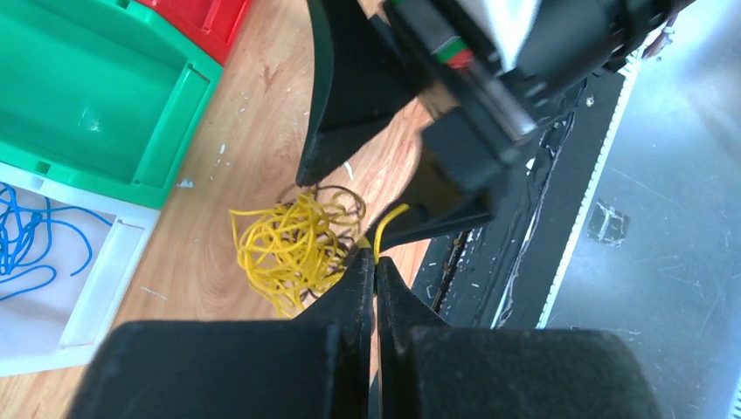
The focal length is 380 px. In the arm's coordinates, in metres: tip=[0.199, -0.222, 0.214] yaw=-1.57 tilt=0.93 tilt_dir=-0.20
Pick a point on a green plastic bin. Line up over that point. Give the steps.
Green plastic bin: pixel (109, 80)
Spot straight below the gripper: (318, 239)
Offset right in the picture ~ -0.170 m
Offset up in the picture ~ 0.124 m
Picture right, in the arm's axes = (cos(yaw), sin(yaw)) = (cos(-1.57), sin(-1.57)) = (0.001, -1.000)
Picture up, in the arm's axes = (-sin(yaw), cos(yaw)) = (1.000, 0.001)
Move = offset right * picture right + offset up * picture up = -0.170 * (0.001, -1.000) + 0.124 * (1.000, 0.001) = (0.124, 0.170) m
Target = tip + move = (0.199, -0.222) + (0.124, 0.170) = (0.323, -0.052) m
Length of the move = sqrt(0.124**2 + 0.170**2) = 0.210 m
Lined up already (within 0.02 m)? 0.210 >= 0.02, so no
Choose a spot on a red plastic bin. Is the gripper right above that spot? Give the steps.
Red plastic bin: pixel (207, 19)
Spot straight below the gripper: (318, 239)
Offset right in the picture ~ -0.092 m
Offset up in the picture ~ 0.163 m
Picture right, in the arm's axes = (cos(yaw), sin(yaw)) = (cos(-1.57), sin(-1.57)) = (0.001, -1.000)
Picture up, in the arm's axes = (-sin(yaw), cos(yaw)) = (1.000, 0.001)
Move = offset right * picture right + offset up * picture up = -0.092 * (0.001, -1.000) + 0.163 * (1.000, 0.001) = (0.163, 0.092) m
Target = tip + move = (0.199, -0.222) + (0.163, 0.092) = (0.362, -0.130) m
Length of the move = sqrt(0.163**2 + 0.092**2) = 0.187 m
Lined up (within 0.02 m)? 0.187 >= 0.02, so no
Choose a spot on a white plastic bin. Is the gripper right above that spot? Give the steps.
White plastic bin: pixel (55, 318)
Spot straight below the gripper: (318, 239)
Offset right in the picture ~ -0.200 m
Offset up in the picture ~ -0.062 m
Picture right, in the arm's axes = (cos(yaw), sin(yaw)) = (cos(-1.57), sin(-1.57)) = (0.001, -1.000)
Picture up, in the arm's axes = (-sin(yaw), cos(yaw)) = (1.000, 0.001)
Move = offset right * picture right + offset up * picture up = -0.200 * (0.001, -1.000) + (-0.062) * (1.000, 0.001) = (-0.062, 0.200) m
Target = tip + move = (0.199, -0.222) + (-0.062, 0.200) = (0.137, -0.022) m
Length of the move = sqrt((-0.062)**2 + 0.200**2) = 0.209 m
Lined up (within 0.02 m)? 0.209 >= 0.02, so no
